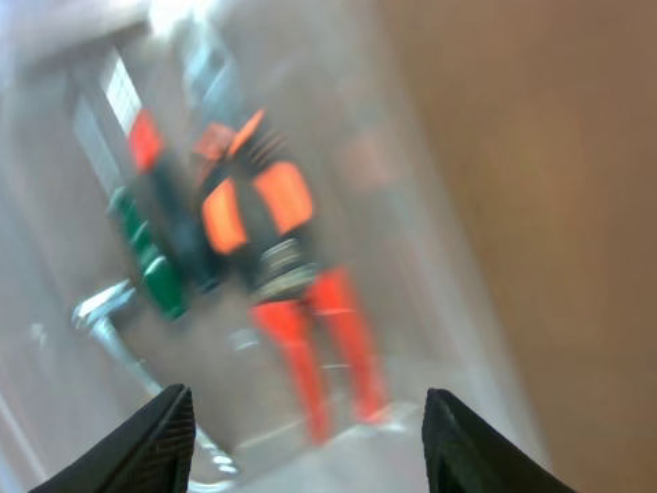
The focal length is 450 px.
Prompt: Are the camera and the surface at [7, 74] separated by more than 9cm? Answer yes or no.
Response: yes

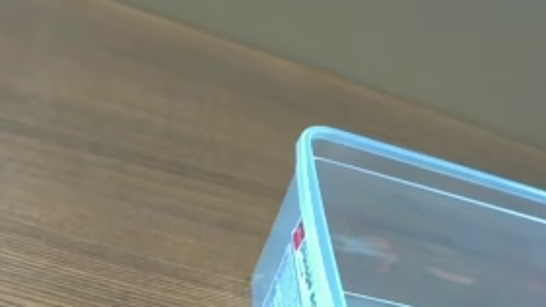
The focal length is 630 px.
Prompt: Are the camera and the surface at [348, 236] separated by more than 50cm? Answer yes or no.
Response: no

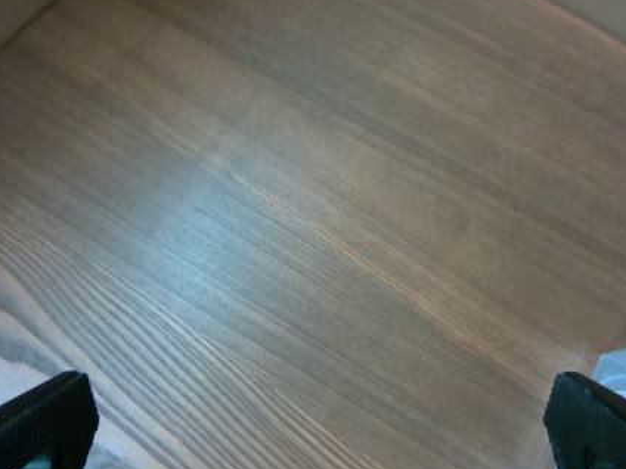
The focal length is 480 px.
Prompt: Are the camera and the surface at [81, 199] separated by more than 33cm? Answer yes or no.
Response: yes

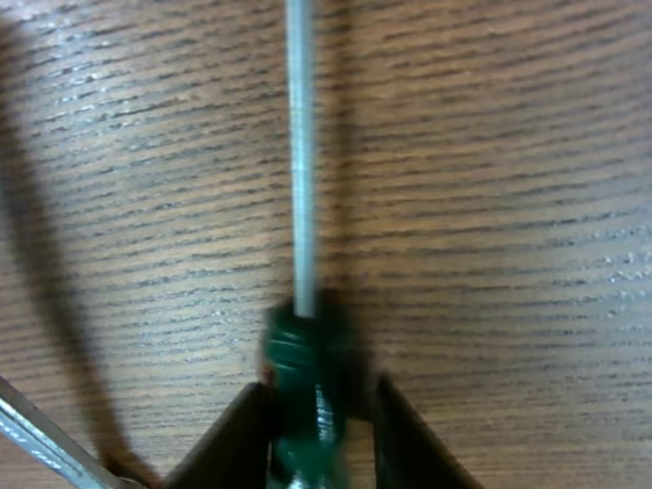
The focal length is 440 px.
Prompt: Are the camera and the surface at [632, 288] separated by more than 10cm? Answer yes or no.
Response: no

